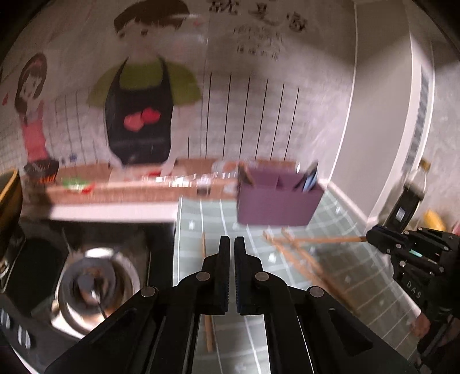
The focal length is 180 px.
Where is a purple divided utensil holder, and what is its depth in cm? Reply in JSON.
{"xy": [270, 201], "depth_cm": 35.3}
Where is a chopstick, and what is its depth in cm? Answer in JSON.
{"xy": [208, 322], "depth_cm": 20.7}
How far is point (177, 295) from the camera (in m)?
0.063
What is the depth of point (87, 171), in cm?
35.0
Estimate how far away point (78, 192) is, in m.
0.357
